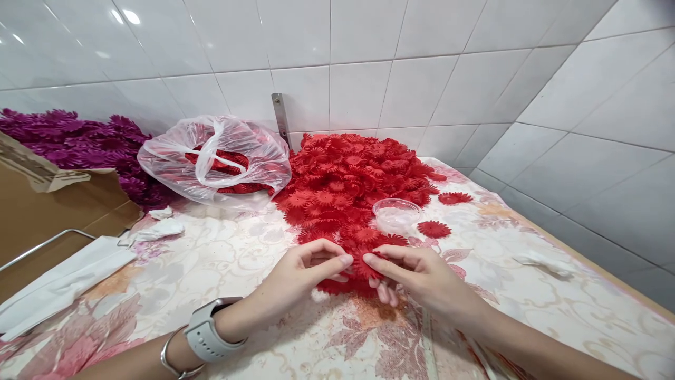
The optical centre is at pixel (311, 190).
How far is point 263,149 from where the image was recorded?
375 mm

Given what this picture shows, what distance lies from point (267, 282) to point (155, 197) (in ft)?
1.47

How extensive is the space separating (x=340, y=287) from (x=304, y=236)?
109mm

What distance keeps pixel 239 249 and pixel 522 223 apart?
19.83 inches

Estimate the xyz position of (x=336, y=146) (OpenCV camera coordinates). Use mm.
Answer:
(53, -124, 352)

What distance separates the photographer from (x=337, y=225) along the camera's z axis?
0.31 m

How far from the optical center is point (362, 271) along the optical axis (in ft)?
0.58

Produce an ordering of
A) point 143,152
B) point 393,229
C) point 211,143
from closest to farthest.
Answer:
point 393,229 < point 211,143 < point 143,152

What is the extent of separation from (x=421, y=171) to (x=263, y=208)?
359mm

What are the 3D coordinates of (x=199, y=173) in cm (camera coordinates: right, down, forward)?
(-18.7, -3.8, 27.9)

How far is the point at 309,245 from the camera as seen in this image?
0.632 ft

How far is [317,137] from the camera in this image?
35.0 cm

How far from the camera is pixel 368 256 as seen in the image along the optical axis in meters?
0.18

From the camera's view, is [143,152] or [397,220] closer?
[397,220]

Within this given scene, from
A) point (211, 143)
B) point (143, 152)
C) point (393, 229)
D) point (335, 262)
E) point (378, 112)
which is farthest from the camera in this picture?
point (378, 112)

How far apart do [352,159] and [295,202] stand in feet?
0.57

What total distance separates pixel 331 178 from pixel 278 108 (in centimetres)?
32.9

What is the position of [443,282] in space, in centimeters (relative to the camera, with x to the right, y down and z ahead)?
(11.6, 10.7, 14.6)

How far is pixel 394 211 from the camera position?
0.971 ft

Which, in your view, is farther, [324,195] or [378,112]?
[378,112]

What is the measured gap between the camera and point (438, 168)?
50.2 centimetres

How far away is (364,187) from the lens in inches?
13.29

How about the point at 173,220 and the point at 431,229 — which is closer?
the point at 431,229
